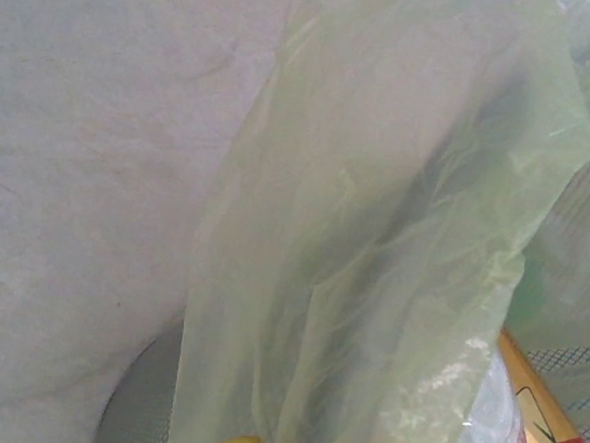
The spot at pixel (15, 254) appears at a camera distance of 306 millimeters.
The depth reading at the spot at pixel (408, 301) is 70 millimeters.
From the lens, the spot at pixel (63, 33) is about 360 millimeters away.
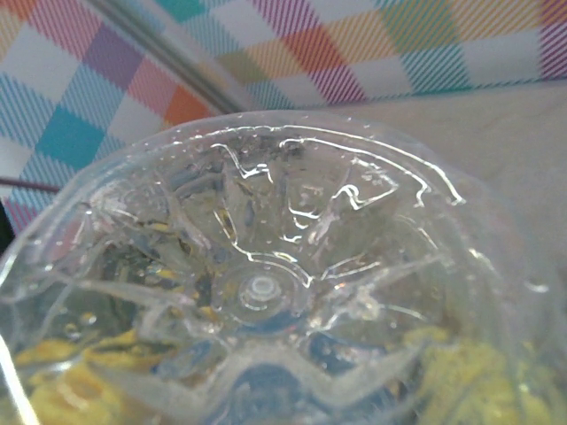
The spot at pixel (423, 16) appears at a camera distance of 452 millimeters.
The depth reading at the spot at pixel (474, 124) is 498 millimeters.
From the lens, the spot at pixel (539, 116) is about 450 millimeters away.
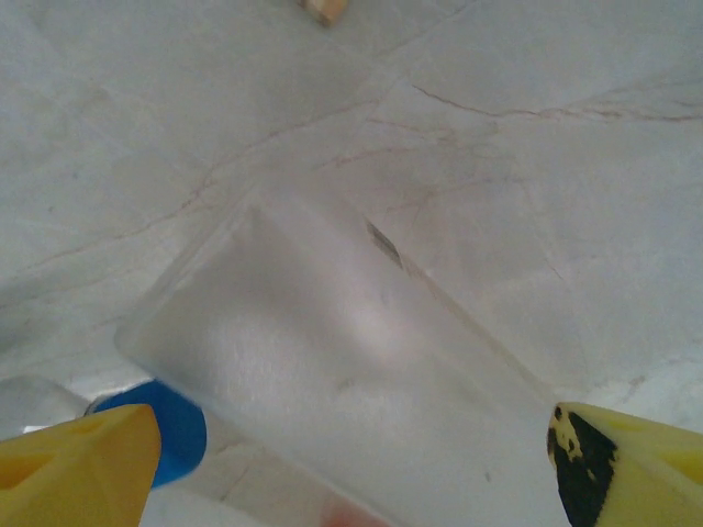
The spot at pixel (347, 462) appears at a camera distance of 176 millimeters.
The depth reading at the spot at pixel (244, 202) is 136 millimeters.
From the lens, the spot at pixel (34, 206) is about 130 millimeters away.
